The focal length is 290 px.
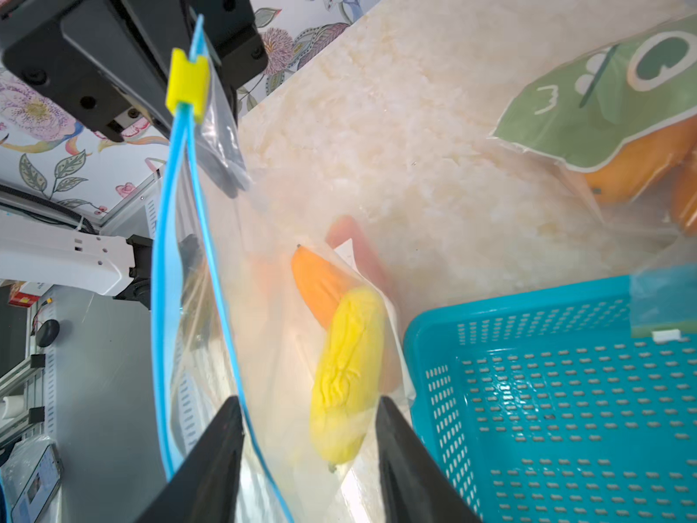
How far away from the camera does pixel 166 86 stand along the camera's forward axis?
9.6 cm

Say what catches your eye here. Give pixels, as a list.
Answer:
- orange mango (317, 283)
- blue zipper track (170, 253)
- yellow mango (347, 362)

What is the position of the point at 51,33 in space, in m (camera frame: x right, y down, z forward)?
(-0.107, -0.077, 0.090)

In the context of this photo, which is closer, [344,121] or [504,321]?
[504,321]

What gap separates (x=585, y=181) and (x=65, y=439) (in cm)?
91.6

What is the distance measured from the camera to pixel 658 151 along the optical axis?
0.847 ft

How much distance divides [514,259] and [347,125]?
1.006 feet

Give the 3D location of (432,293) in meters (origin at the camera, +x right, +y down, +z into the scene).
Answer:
(0.101, 0.036, 0.384)

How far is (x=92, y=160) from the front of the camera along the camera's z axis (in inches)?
21.39

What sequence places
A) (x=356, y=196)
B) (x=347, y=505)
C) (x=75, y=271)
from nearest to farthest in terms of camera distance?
(x=75, y=271) → (x=347, y=505) → (x=356, y=196)

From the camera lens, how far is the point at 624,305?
0.867ft

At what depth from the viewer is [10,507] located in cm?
52.6

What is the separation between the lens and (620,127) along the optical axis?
0.272 metres

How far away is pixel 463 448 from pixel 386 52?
1.742 ft

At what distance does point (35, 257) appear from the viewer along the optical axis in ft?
0.903

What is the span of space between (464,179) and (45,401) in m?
0.927

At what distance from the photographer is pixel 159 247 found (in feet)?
0.271

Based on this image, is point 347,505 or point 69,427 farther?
point 69,427
